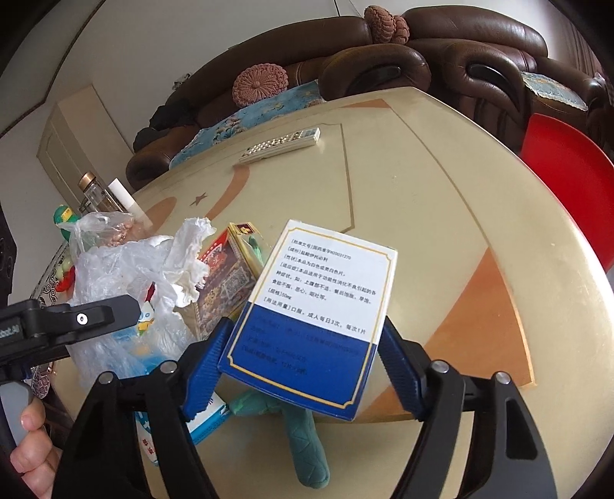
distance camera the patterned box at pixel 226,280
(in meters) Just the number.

0.147

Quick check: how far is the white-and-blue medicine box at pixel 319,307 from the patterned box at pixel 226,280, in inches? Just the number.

3.0

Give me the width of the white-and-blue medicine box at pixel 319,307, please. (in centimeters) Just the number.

5.7

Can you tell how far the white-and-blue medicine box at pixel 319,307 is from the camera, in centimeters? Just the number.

9.5

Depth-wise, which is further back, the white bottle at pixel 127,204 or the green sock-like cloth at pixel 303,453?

white bottle

